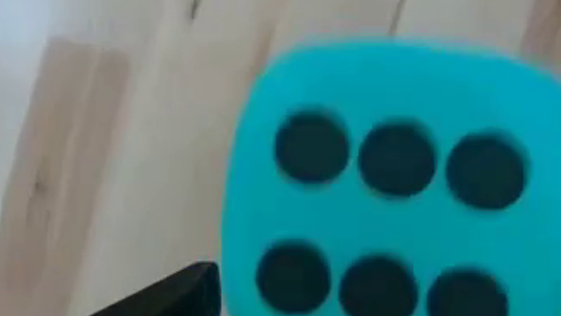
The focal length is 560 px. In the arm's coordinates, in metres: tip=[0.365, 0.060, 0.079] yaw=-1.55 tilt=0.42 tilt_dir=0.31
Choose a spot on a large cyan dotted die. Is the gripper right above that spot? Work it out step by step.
Large cyan dotted die: pixel (405, 189)
Spot straight below the gripper: (412, 288)
Gap right in the image ≈ -0.002 m
Gap up in the image ≈ 0.019 m
Image right, in the arm's axes = (cos(yaw), sin(yaw)) = (cos(-1.55), sin(-1.55)) = (0.021, -1.000)
Image up, in the arm's axes = (-sin(yaw), cos(yaw)) = (1.000, 0.021)
Move = gap right × image right + gap up × image up = -0.002 × (0.021, -1.000) + 0.019 × (1.000, 0.021) = (0.019, 0.002) m
Target = tip + move = (0.365, 0.060) + (0.019, 0.002) = (0.384, 0.062) m
Length of the move = √(0.019² + 0.002²) = 0.019 m
Lined up (within 0.02 m)? 0.019 < 0.02, so yes
